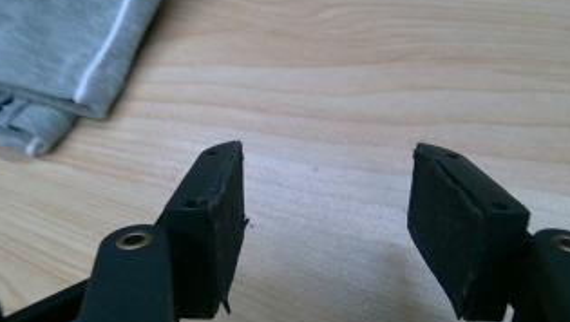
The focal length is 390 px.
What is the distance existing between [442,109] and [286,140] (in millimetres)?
59

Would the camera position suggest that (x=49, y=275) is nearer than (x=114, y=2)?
Yes

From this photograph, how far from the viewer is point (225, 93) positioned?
0.536ft

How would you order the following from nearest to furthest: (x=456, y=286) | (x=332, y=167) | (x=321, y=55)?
(x=456, y=286), (x=332, y=167), (x=321, y=55)

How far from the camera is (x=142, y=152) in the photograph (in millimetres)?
152

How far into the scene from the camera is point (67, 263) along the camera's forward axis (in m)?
0.13

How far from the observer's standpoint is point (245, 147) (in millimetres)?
148

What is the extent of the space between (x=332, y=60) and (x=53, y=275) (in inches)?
5.09

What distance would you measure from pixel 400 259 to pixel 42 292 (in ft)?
0.37

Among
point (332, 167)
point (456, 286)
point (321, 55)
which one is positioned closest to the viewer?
point (456, 286)

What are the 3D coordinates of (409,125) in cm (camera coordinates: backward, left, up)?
(-14.3, -4.6, 1.3)

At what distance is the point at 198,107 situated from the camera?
0.527ft

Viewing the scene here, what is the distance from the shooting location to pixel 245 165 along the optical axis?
5.63 inches

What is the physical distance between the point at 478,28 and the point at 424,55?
0.094ft

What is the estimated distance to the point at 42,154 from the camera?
0.519ft

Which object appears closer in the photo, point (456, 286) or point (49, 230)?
point (456, 286)

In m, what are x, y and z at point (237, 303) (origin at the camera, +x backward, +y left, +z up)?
(-0.118, 0.014, -0.042)

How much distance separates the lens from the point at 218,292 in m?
0.08

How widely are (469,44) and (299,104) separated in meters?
0.07

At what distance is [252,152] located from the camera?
146 millimetres

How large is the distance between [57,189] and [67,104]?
34 mm

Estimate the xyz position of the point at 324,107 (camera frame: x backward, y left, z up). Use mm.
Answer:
(-152, -16, 21)
